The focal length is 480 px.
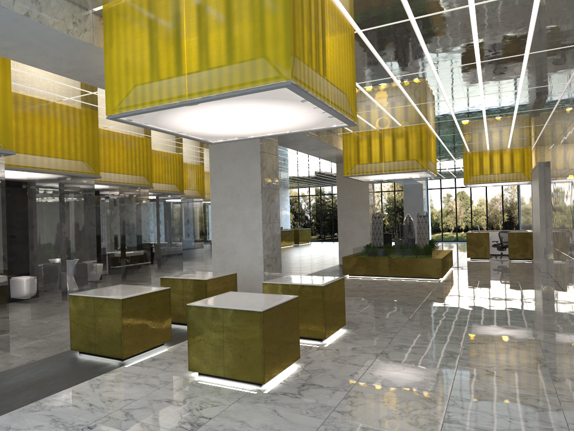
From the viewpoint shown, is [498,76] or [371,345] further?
[498,76]

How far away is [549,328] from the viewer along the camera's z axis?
466 inches

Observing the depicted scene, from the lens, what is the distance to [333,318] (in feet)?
34.0

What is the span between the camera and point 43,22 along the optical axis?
641cm

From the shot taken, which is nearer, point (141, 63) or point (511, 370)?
point (141, 63)

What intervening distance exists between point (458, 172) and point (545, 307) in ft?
99.0

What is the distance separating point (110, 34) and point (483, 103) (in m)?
13.3

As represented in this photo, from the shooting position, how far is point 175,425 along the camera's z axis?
5.63 metres

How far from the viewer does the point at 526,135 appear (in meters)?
24.6

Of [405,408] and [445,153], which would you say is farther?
[445,153]

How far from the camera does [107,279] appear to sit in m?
20.1

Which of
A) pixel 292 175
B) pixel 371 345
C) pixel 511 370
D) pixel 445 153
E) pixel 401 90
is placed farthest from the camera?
pixel 292 175

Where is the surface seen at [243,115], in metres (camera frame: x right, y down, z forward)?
(-0.70, -1.62, 7.89)

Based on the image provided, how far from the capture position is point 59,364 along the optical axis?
777cm

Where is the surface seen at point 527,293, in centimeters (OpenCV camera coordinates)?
(716, 240, 1701)

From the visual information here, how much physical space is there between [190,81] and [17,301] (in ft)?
37.2

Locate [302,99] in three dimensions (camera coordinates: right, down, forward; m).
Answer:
(0.20, -1.65, 7.15)

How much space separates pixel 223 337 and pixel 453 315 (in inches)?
303

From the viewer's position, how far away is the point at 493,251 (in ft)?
106

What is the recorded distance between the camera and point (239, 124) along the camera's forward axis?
8656 mm

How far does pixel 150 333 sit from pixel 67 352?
1687mm

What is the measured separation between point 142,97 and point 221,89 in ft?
4.47

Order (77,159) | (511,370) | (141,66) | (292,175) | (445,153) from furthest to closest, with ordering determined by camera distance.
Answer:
(292,175) > (445,153) > (77,159) > (511,370) > (141,66)
